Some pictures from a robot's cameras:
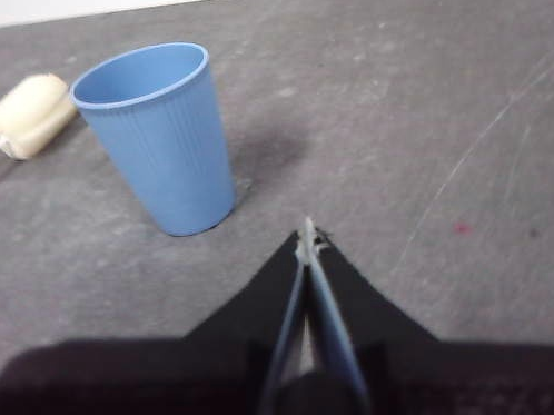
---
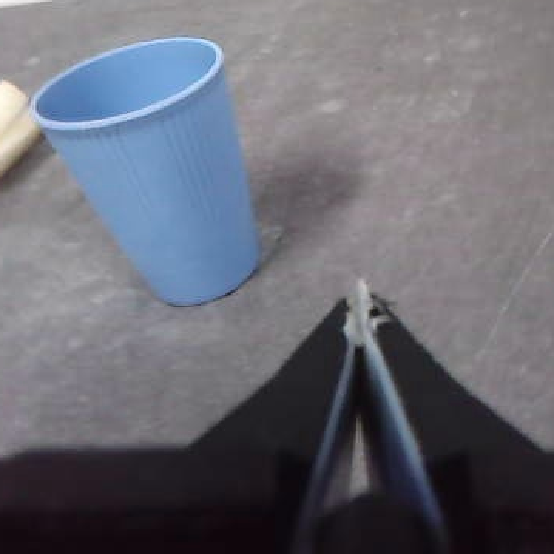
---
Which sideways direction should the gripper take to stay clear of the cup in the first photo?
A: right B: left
A
